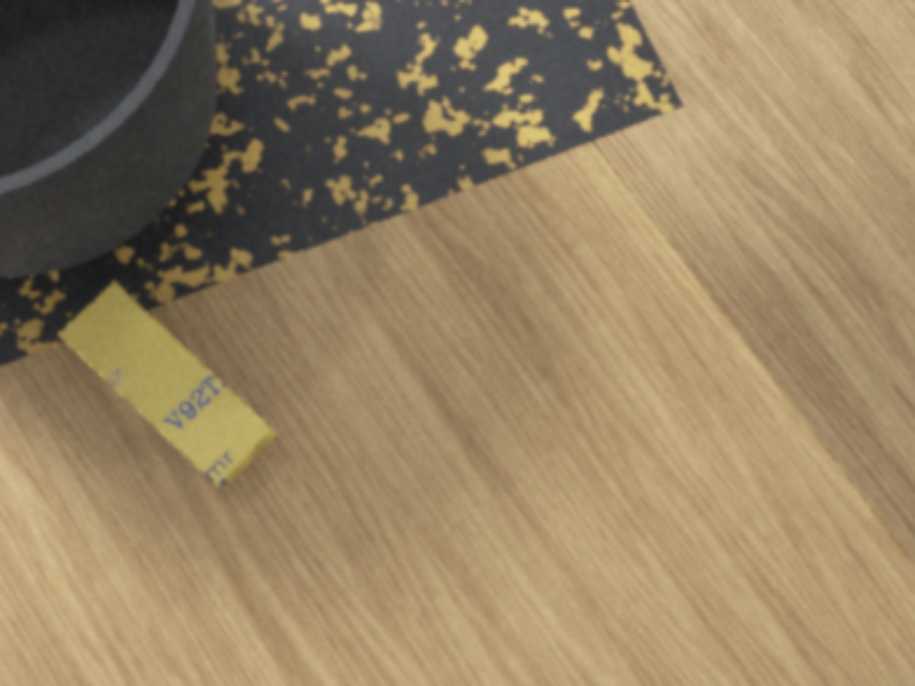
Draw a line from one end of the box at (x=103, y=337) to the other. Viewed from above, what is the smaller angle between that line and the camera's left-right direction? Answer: Approx. 42 deg.
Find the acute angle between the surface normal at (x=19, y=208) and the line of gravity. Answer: Approx. 88 deg.
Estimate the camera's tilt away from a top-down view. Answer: Approx. 14 deg.
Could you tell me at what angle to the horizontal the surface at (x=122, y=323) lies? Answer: Approx. 0 deg.
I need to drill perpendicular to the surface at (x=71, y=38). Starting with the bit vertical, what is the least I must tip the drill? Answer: Approx. 0 deg.
